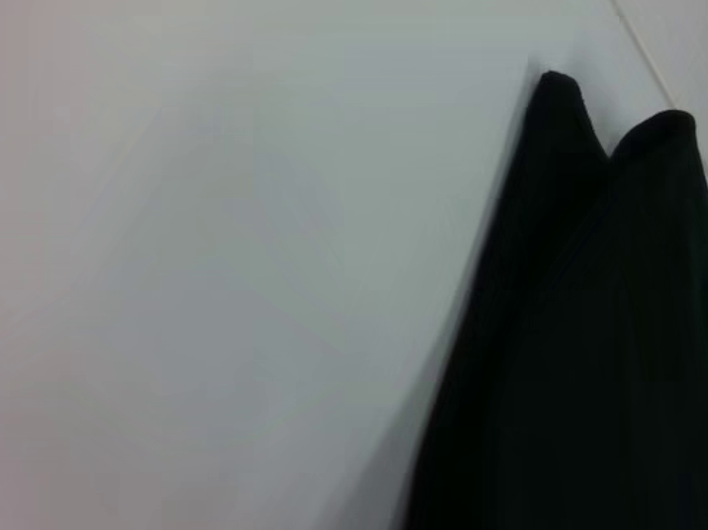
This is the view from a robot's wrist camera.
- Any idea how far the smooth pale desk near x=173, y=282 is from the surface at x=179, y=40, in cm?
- Best guess: 5.0 cm.
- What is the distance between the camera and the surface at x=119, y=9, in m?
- Maybe 0.165 m.
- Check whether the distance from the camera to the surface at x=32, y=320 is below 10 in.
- yes
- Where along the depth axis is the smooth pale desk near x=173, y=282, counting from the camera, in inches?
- About 6.5 in.
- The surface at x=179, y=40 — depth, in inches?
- Roughly 6.9 in.
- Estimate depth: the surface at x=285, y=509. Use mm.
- Close to 178 mm.
